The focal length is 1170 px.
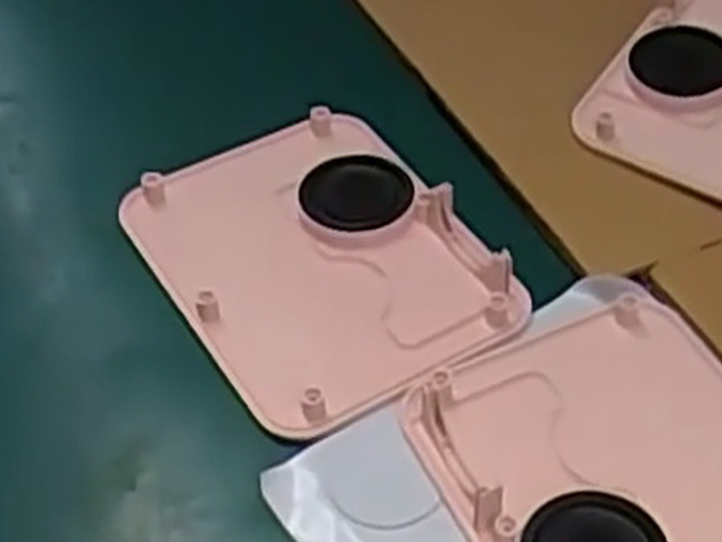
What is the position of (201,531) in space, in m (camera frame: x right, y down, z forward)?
(-0.044, 0.072, 0.326)

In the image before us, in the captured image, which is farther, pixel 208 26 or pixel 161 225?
pixel 208 26

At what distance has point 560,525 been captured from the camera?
0.313 meters

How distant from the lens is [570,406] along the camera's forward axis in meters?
0.348

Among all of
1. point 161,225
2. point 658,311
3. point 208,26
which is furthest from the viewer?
point 208,26

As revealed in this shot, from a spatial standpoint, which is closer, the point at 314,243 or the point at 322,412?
the point at 322,412

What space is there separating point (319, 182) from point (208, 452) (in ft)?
0.369

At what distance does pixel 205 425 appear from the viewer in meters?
0.352

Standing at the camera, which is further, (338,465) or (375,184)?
(375,184)

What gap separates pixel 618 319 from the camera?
366mm

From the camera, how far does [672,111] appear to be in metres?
0.425

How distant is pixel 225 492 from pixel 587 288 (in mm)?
131

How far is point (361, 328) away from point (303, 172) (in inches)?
2.99

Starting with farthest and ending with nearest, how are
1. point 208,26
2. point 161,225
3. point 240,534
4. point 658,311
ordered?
point 208,26
point 161,225
point 658,311
point 240,534

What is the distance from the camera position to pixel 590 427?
0.338 metres

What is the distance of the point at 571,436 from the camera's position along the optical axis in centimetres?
33.8

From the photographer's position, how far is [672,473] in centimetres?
32.3

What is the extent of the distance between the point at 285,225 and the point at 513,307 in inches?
3.36

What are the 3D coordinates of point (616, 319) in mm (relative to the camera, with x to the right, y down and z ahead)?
(81, 15, 366)

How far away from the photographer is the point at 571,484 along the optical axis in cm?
32.3

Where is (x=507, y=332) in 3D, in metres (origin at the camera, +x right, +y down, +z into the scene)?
(0.046, 0.019, 0.369)

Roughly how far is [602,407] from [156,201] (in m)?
0.173

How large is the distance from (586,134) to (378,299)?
10.7cm
